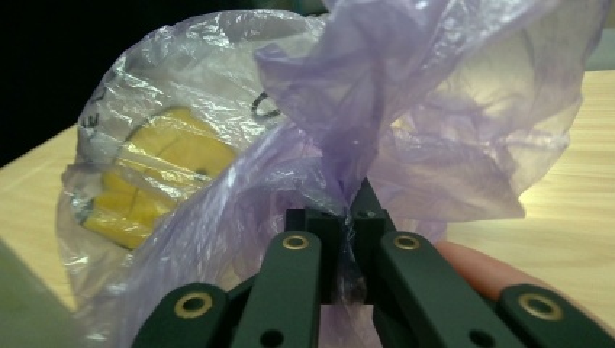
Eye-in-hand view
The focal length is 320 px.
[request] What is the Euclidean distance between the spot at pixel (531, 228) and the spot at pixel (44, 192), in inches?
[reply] around 19.1 in
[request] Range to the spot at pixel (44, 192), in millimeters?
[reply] around 371 mm
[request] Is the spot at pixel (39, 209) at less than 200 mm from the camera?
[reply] no
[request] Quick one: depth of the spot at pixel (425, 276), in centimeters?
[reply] around 6.1 cm
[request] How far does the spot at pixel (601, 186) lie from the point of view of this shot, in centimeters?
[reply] around 20.4 cm
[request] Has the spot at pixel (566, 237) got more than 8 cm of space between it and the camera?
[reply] yes
